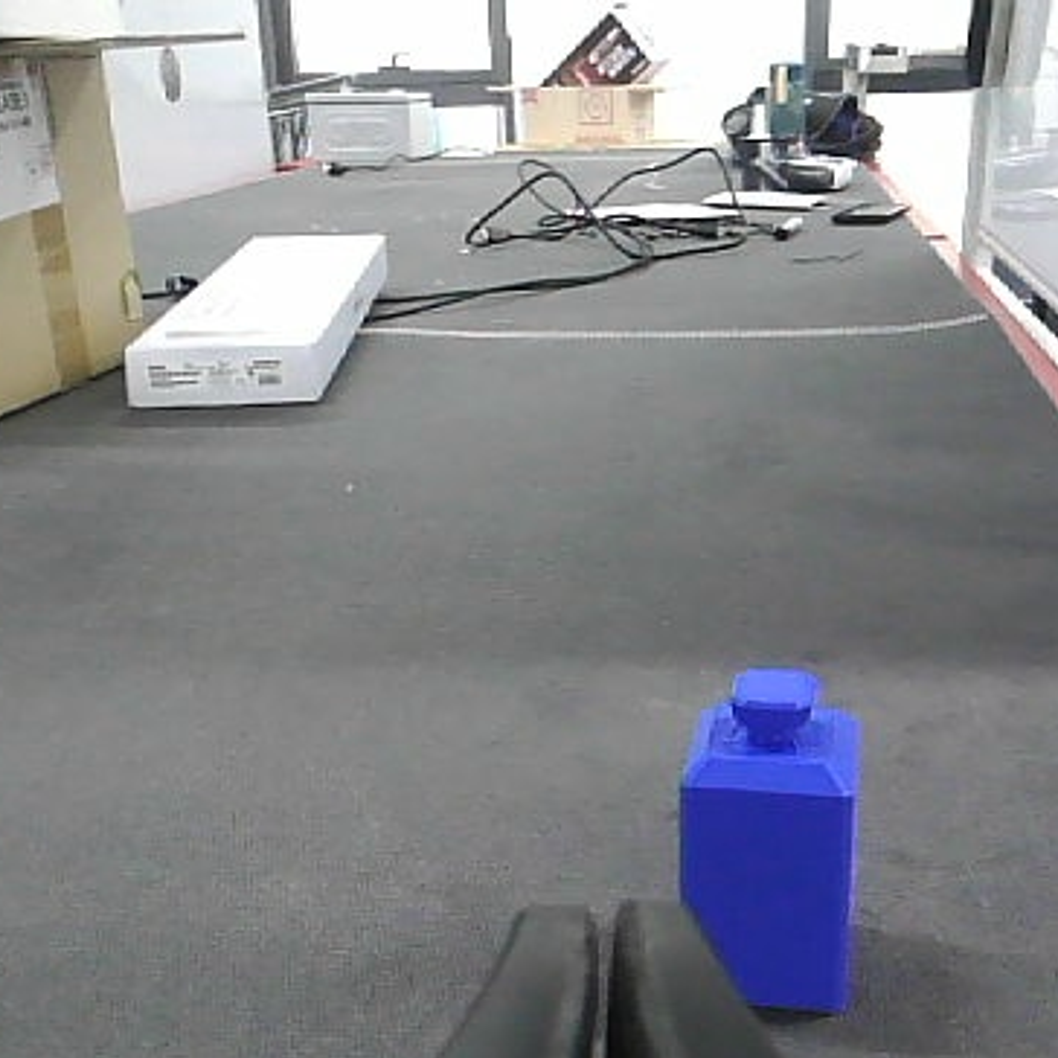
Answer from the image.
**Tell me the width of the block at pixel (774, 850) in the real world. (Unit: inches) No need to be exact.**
2 inches

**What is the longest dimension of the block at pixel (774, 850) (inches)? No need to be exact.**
4 inches

